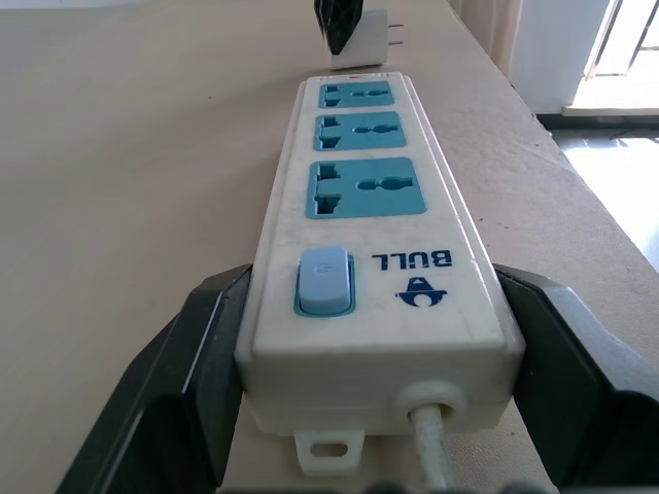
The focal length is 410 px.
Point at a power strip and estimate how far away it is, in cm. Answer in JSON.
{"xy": [378, 318], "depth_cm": 8.1}
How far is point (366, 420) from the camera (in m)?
0.09
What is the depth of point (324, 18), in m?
0.28
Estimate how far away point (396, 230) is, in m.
0.10
